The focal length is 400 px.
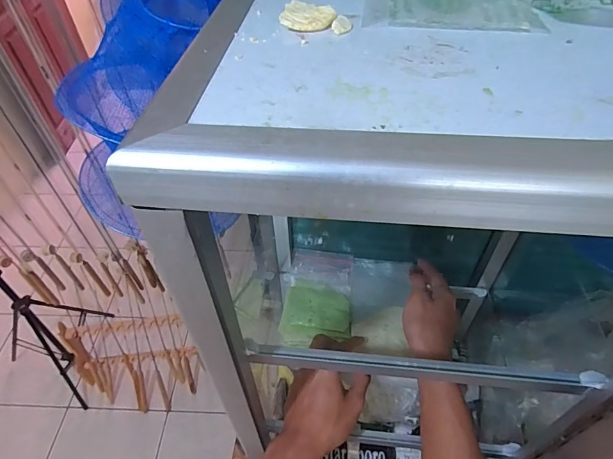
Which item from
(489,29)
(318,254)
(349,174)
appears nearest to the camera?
(349,174)

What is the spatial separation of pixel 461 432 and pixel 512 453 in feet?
0.410

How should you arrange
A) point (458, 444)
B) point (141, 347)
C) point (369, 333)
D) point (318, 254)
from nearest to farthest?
point (458, 444) < point (369, 333) < point (318, 254) < point (141, 347)

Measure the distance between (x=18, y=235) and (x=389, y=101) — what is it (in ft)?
4.041

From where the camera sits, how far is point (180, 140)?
187 millimetres

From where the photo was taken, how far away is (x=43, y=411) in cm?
151.0

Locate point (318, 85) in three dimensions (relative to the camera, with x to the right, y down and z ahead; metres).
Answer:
(0.007, -0.079, 0.221)

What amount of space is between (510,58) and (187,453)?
162.2 centimetres

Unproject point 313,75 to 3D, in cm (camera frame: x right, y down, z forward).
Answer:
(0.4, -8.7, 22.9)

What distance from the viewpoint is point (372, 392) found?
64.4 cm

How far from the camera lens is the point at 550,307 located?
0.766m

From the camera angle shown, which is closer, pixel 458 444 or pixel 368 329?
pixel 458 444

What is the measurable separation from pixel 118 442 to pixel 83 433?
0.137 meters

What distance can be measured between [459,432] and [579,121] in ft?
1.158

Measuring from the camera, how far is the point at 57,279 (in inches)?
50.38

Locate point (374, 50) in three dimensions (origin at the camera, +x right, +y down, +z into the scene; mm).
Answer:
(41, -110, 249)

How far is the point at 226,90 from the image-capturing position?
0.217m

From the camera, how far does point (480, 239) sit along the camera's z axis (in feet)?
2.251

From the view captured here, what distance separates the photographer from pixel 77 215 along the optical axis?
1135 mm

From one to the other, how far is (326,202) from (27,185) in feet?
3.574

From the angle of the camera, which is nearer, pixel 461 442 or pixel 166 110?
pixel 166 110

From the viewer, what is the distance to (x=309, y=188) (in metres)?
0.178

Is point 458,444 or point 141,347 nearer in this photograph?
point 458,444
